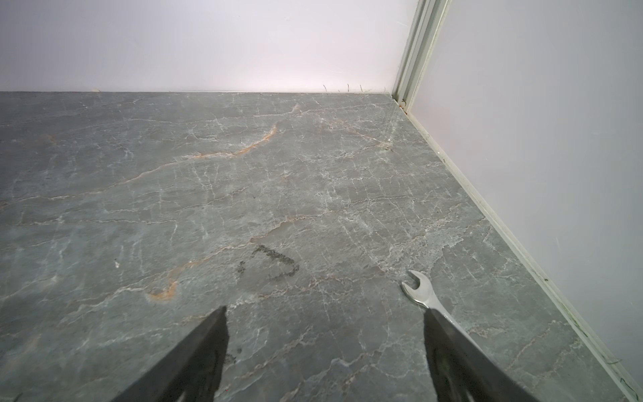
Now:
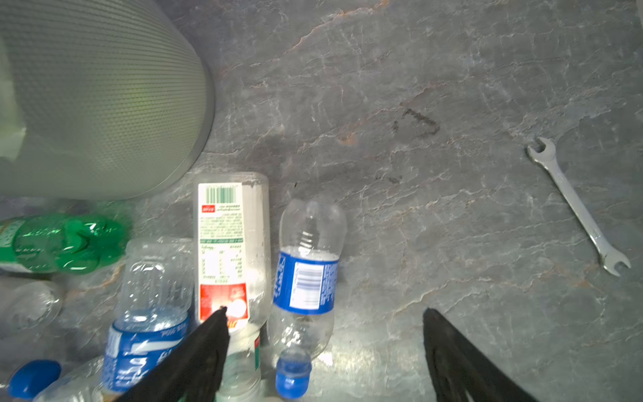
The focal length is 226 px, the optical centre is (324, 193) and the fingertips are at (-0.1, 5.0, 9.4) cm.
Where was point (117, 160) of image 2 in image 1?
out of view
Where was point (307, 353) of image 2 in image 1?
out of view
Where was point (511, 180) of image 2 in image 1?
[396, 332]
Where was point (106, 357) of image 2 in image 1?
out of view
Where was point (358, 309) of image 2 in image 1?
out of view
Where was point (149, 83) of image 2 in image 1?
out of view
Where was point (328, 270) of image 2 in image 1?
out of view
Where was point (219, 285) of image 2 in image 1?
out of view
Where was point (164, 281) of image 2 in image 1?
out of view
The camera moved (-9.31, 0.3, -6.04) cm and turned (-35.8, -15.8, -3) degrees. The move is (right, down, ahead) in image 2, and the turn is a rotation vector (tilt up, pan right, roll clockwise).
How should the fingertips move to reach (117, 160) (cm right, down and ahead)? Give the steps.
Match in image 1: out of view, so can't triangulate
Depth by eye ~ 20.1 cm
Right of the camera ~ -18.5 cm
Down from the camera ~ -2.8 cm
From the fingertips = (right, down, depth) - fingertips = (-18.5, -2.8, 20.1) - (-0.1, 5.0, 9.4) = (-18.4, -7.8, 10.7) cm
Between the fingers? no
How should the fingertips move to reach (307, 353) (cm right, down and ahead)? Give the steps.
Match in image 1: out of view, so can't triangulate
Depth by eye ~ 20.2 cm
Right of the camera ~ -1.5 cm
Down from the camera ~ 13.4 cm
From the fingertips = (right, down, depth) - fingertips = (-1.5, 13.4, 20.2) - (-0.1, 5.0, 9.4) = (-1.4, 8.4, 10.8) cm
Between the fingers? no
